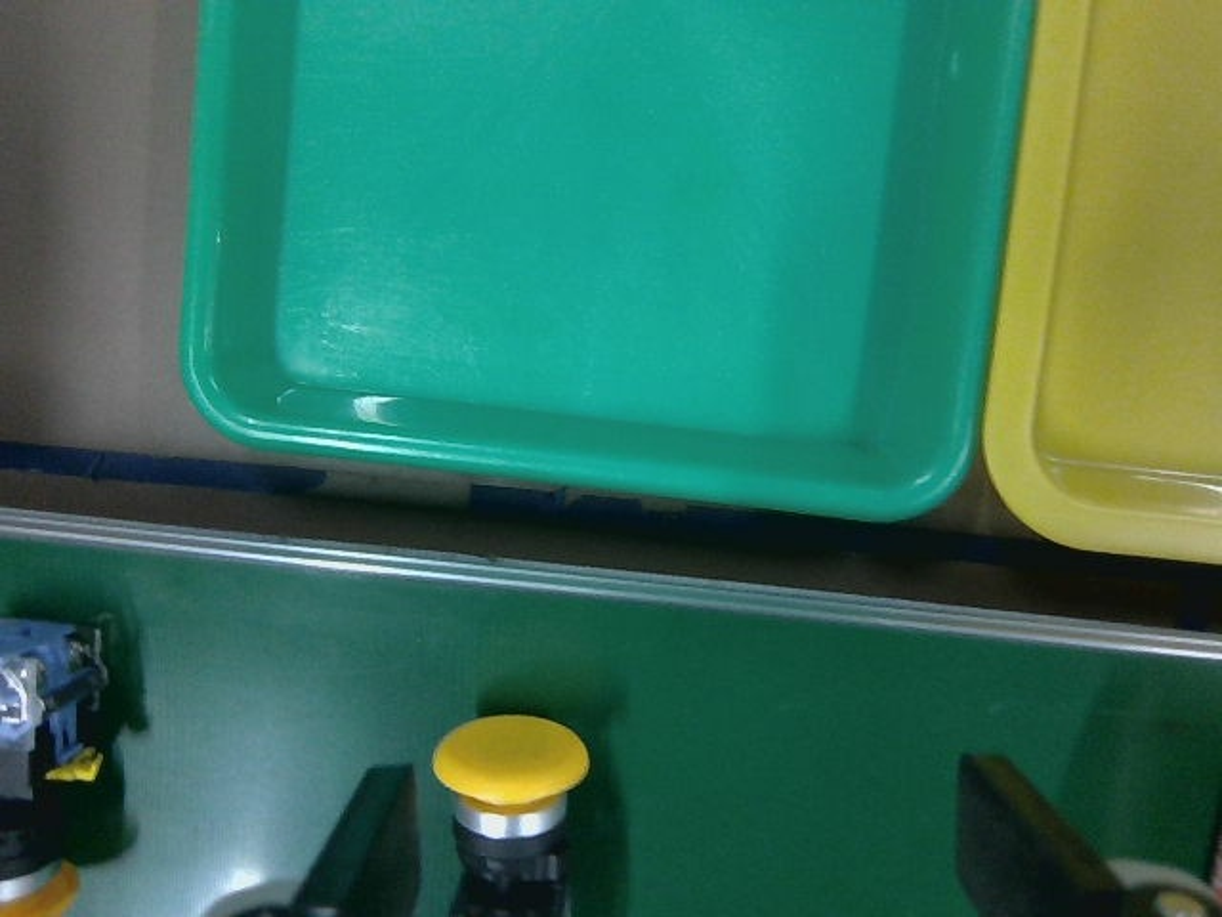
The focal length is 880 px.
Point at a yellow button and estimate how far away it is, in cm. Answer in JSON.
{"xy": [506, 763], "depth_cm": 22.3}
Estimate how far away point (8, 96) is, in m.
0.296
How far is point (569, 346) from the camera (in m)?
0.296
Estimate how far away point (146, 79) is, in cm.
29.4
